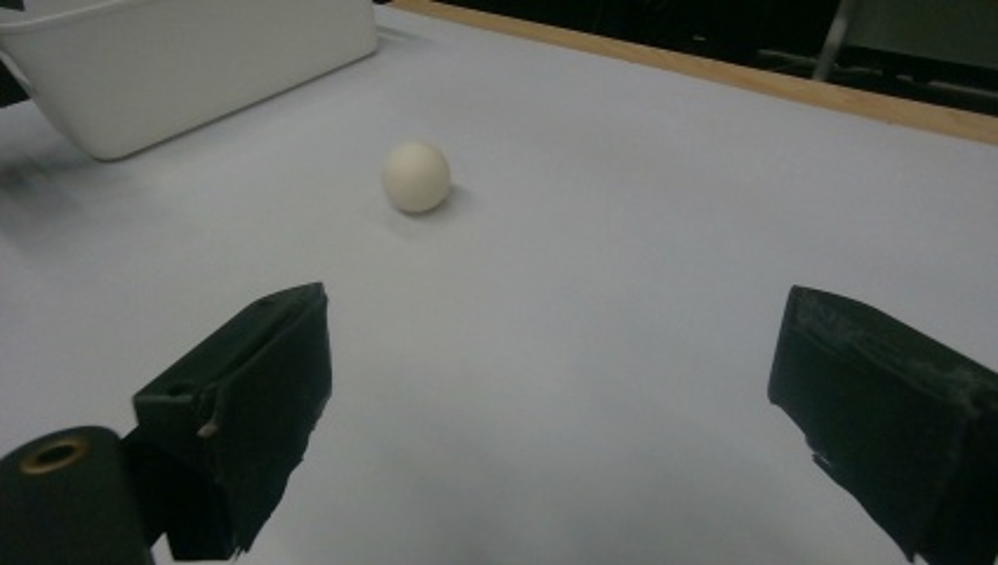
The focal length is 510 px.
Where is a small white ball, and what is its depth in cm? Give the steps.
Position in the image: (417, 170)
Opposite edges: (417, 142), (417, 213)
Size in the image = 213 − 142 = 71 px
Real size ≈ 3.9 cm
Distance = focal length × real size ÷ size in the image = 510 × 3.9 ÷ 71 = 28.0 cm
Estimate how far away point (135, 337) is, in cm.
24.6
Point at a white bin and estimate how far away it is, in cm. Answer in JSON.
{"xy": [132, 69], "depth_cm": 34.2}
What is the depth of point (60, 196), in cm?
33.9
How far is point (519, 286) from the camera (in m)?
0.26
